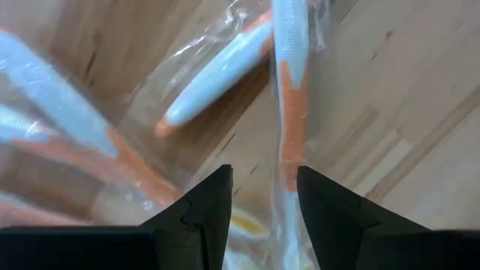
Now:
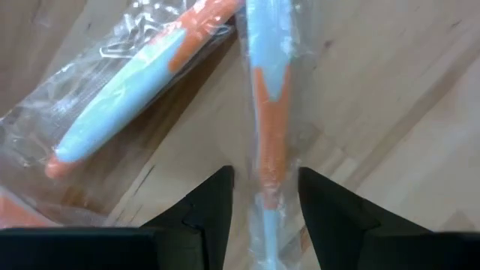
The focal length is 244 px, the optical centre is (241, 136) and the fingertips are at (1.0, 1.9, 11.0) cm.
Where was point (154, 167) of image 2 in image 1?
[234, 135]
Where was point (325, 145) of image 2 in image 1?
[381, 126]
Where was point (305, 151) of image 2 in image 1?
[363, 130]
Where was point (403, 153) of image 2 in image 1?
[458, 139]
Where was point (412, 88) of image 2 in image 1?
[467, 78]
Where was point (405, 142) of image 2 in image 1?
[460, 129]
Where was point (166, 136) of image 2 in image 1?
[247, 109]
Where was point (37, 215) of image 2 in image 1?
[145, 166]
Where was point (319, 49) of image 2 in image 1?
[380, 39]
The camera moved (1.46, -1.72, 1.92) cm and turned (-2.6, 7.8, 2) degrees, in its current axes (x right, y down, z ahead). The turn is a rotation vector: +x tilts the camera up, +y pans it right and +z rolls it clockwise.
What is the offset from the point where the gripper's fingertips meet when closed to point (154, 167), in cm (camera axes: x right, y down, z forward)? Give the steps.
Match in image 1: (234, 135)
Lens distortion: small
Without the rotation = (234, 135) rotated by (2.6, -7.8, -2) degrees = (200, 125)
Parallax in x = 200 - 154 = 46 px
Pixels from centre = 200 - 241 = -41 px
Depth = (focal length * move right - pixels from centre * move ahead) / parallax = (244 * 1.46 - (-41) * 1.92) / 46 = (356.24 - (-78.72)) / 46 = 434.96 / 46 = 9.5 cm
Right of the camera = (x - centre x) * depth / focal length = (154 - 241) * 9.5 / 244 = -3.4 cm
Down from the camera = (y - centre y) * depth / focal length = (167 - 136) * 9.5 / 244 = 1.2 cm
From the fingertips = (right, down, depth) - fingertips = (-3.4, 1.2, 9.5) - (1.0, 1.9, 11.0) = (-4.4, -0.7, -1.5) cm
Would closing now pinch that exact spot? maybe
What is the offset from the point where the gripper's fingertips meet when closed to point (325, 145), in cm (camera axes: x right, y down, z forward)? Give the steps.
Match in image 1: (381, 126)
Lens distortion: small
Without the rotation = (381, 126) rotated by (2.6, -7.8, -2) degrees = (340, 112)
Parallax in y = 112 - 145 = -33 px
Pixels from centre = 112 - 136 = -24 px
Depth = (focal length * move down - pixels from centre * move ahead) / parallax = (244 * (-1.72) - (-24) * 1.92) / (-33) = (-419.68 - (-46.08)) / (-33) = -373.6 / (-33) = 11.3 cm
Right of the camera = (x - centre x) * depth / focal length = (325 - 241) * 11.3 / 244 = 3.9 cm
Down from the camera = (y - centre y) * depth / focal length = (145 - 136) * 11.3 / 244 = 0.4 cm
From the fingertips = (right, down, depth) - fingertips = (3.9, 0.4, 11.3) - (1.0, 1.9, 11.0) = (2.9, -1.5, 0.3) cm
Would closing now pinch that exact spot? maybe
